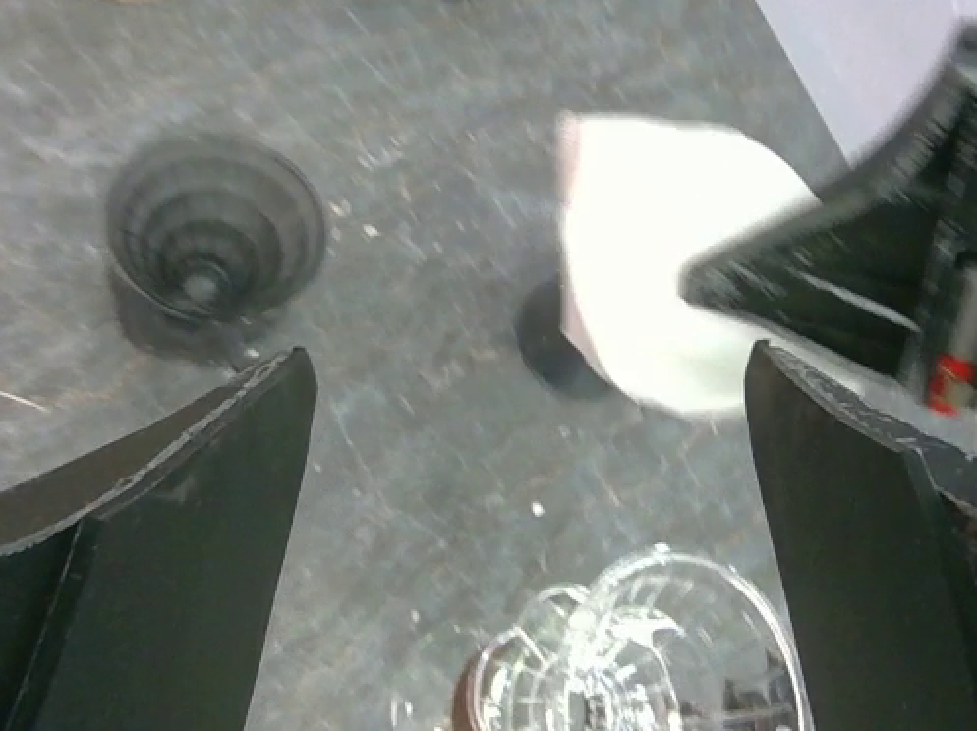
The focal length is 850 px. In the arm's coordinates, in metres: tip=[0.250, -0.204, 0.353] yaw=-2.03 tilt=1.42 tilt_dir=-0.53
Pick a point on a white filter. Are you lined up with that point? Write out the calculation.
White filter: at (657, 262)
Going straight down, the gripper lands at: (229, 617)
Offset right in the picture ~ 0.065 m
Offset up in the picture ~ 0.065 m
Picture right, in the arm's axes = (cos(yaw), sin(yaw)) = (cos(-2.03), sin(-2.03)) = (-0.443, -0.896)
Picture up, in the arm's axes = (-sin(yaw), cos(yaw)) = (0.896, -0.443)
Move = offset right * picture right + offset up * picture up = 0.065 * (-0.443, -0.896) + 0.065 * (0.896, -0.443) = (0.029, -0.087) m
Target = tip + move = (0.250, -0.204) + (0.029, -0.087) = (0.279, -0.291) m
Distance to move = sqrt(0.029**2 + (-0.087)**2) = 0.092 m
Lined up (within 0.02 m)? 0.092 >= 0.02, so no
